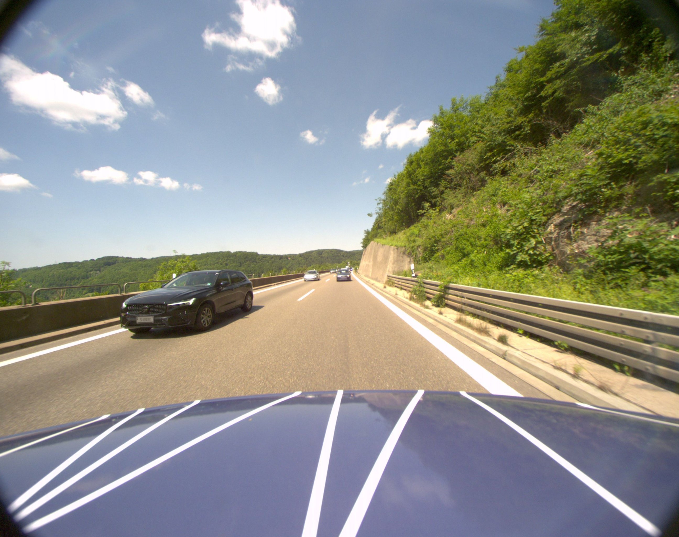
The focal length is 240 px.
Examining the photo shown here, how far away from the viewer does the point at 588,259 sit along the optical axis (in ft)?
17.5

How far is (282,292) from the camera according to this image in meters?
17.9

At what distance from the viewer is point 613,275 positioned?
17.0 feet

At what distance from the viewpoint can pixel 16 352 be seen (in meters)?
5.09

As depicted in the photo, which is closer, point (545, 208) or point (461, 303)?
point (461, 303)

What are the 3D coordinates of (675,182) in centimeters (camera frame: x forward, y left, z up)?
(478, -672, 177)

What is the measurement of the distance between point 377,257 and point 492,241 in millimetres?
16786

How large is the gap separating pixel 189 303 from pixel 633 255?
32.2 feet

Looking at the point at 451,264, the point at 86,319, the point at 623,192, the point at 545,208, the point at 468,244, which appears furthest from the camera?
the point at 451,264

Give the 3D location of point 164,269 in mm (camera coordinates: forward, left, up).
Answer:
(18206, 13466, 138)

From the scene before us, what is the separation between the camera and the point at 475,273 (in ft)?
36.1

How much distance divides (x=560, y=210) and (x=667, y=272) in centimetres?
372

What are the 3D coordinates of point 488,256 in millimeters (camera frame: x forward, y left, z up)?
(10952, -6776, 695)

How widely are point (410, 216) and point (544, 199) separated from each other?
28669 mm

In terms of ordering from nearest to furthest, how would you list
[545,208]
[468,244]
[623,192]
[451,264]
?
[623,192] → [545,208] → [468,244] → [451,264]

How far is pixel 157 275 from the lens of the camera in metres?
17.3

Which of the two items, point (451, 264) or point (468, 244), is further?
point (451, 264)

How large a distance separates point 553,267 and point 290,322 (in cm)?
824

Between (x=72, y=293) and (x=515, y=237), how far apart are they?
13.7m

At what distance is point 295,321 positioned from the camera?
755 cm

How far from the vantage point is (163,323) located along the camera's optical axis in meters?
5.58

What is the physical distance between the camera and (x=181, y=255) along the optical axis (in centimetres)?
1915

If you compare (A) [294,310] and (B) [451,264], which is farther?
(B) [451,264]
